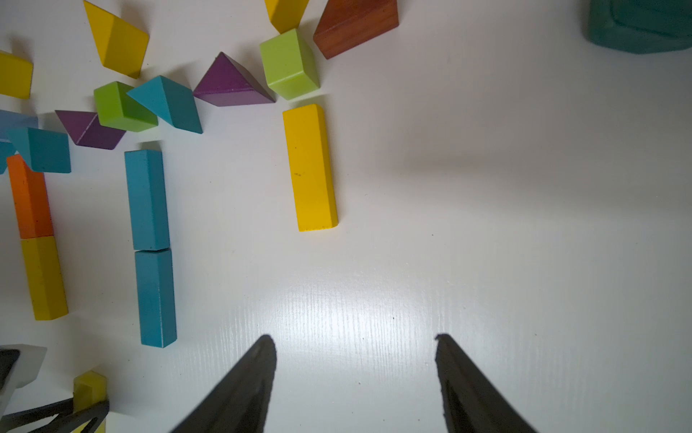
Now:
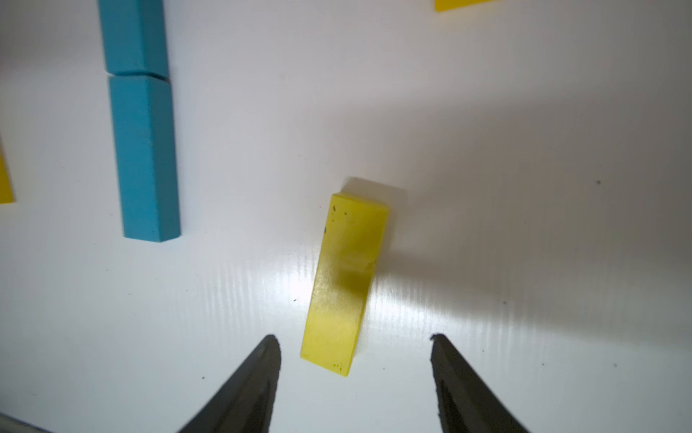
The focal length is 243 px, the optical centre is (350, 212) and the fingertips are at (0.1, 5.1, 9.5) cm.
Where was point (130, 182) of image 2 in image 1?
[146, 312]
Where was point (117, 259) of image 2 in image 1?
[135, 363]
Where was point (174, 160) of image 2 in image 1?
[173, 295]
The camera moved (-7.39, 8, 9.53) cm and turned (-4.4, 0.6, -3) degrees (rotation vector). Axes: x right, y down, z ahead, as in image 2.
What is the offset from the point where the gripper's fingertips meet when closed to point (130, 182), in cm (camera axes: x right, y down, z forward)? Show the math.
Same point in image 1: (146, 312)
Lens distortion: small, but non-square pixels can throw off triangulation
Depth by eye ≈ 14.6 cm
Right of the camera = (x - centre x) * depth / focal length = (130 - 350) * 14.6 / 243 = -13.2 cm
Down from the camera = (y - centre y) * depth / focal length = (182 - 212) * 14.6 / 243 = -1.8 cm
Offset = (right, down, depth) - fingertips = (-13.2, -1.8, 14.6) - (0.1, 5.1, 9.5) = (-13.3, -6.9, 5.1) cm
Would closing now pinch that exact spot? no
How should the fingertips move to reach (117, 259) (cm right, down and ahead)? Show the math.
Same point in image 1: (135, 363)
Lens distortion: small, but non-square pixels can throw off triangulation
Depth by eye ≈ 17.2 cm
Right of the camera ≈ -16.6 cm
Down from the camera ≈ 3.1 cm
Offset = (right, down, depth) - fingertips = (-16.6, 3.1, 17.2) - (0.1, 5.1, 9.5) = (-16.7, -2.0, 7.7) cm
Would closing now pinch that exact spot? no
